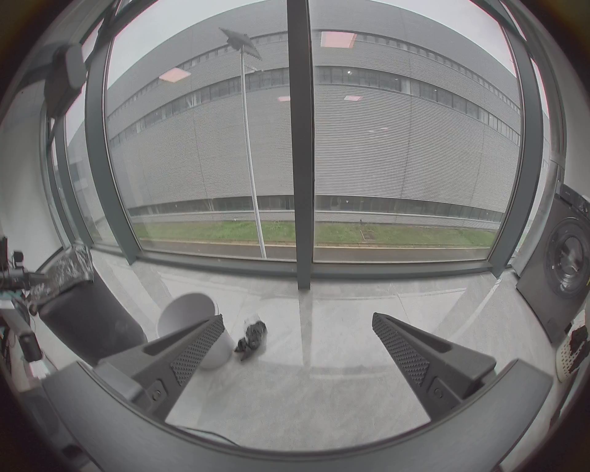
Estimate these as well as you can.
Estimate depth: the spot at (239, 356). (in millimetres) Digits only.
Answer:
510
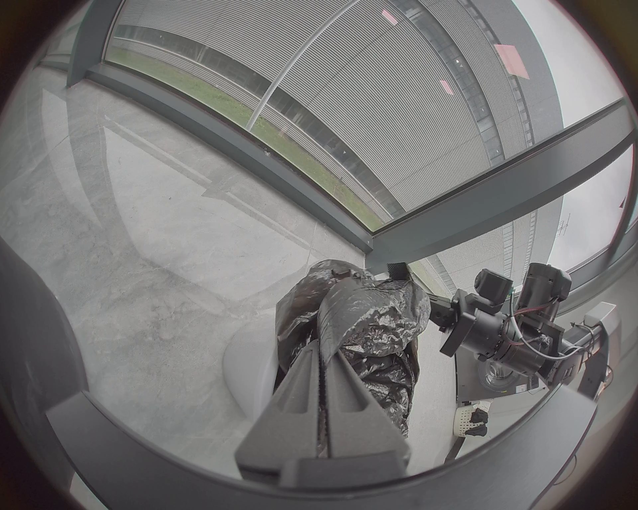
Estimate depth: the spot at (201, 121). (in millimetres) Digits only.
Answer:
314
